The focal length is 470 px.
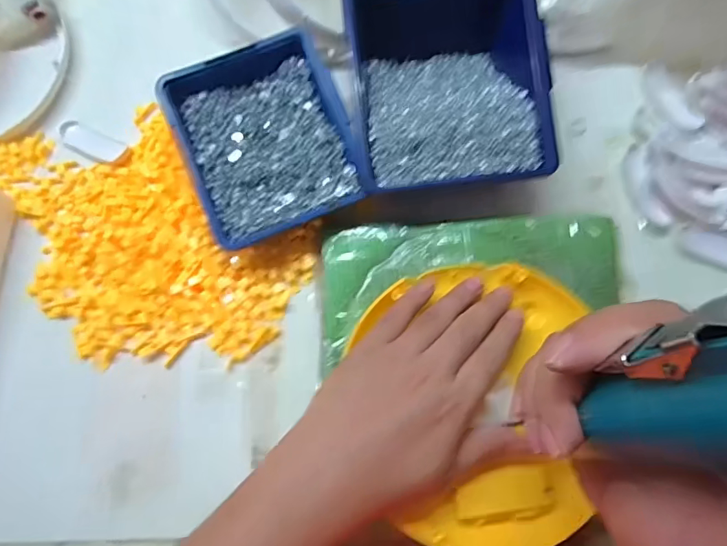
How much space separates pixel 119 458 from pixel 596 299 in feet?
1.220

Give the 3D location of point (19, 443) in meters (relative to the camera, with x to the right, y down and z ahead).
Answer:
(-0.258, 0.127, 0.351)

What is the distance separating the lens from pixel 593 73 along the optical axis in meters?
0.408

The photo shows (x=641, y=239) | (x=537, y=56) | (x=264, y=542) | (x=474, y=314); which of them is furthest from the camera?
(x=641, y=239)

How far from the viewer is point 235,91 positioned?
364 millimetres

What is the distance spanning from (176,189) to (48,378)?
175mm

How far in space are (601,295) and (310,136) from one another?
24.9 cm

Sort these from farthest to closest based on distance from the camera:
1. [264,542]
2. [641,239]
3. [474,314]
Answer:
[641,239]
[474,314]
[264,542]

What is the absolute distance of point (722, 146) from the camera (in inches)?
14.76

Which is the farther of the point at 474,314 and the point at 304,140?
the point at 304,140

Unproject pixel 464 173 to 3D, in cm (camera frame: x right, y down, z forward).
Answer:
(7.3, -7.3, 34.1)

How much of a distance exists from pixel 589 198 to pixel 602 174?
2.2 cm

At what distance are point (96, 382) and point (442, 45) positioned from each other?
0.419 m

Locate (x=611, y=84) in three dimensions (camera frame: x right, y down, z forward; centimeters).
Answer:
(21.4, -16.3, 40.5)

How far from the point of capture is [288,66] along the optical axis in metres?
0.365

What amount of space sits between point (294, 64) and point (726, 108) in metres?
0.344

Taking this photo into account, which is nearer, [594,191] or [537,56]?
[537,56]

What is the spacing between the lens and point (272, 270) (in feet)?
1.200

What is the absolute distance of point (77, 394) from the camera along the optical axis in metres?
0.362

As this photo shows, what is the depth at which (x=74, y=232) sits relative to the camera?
37.6 centimetres

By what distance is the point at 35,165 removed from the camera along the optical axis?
1.322ft

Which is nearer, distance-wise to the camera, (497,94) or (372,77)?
(497,94)

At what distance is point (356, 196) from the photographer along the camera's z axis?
1.135 ft
